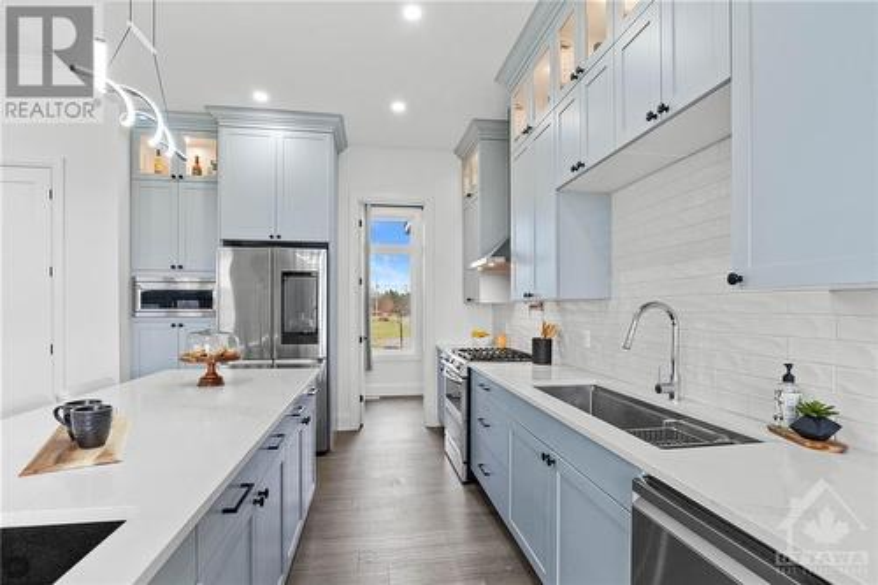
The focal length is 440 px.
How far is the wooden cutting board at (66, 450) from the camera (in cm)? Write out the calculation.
Endpoints: (19, 472), (121, 456)
Real span ≈ 26.8 cm
Apparent span = √((121 − 19)² + (472 − 456)²) = 103 px
Depth = focal length × real span / apparent span = 440 × 26.8 / 103 = 114.5 cm
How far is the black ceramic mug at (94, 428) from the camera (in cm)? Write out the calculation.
Endpoints: (91, 404), (91, 449)
Real span ≈ 12.1 cm
Apparent span = 449 − 404 = 45 px
Depth = focal length × real span / apparent span = 440 × 12.1 / 45 = 118.3 cm
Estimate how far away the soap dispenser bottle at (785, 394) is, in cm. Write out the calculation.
Endpoints: (793, 364), (778, 424)
Real span ≈ 19.8 cm
Apparent span = √((793 − 778)² + (424 − 364)²) = 62 px
Depth = focal length × real span / apparent span = 440 × 19.8 / 62 = 140.5 cm
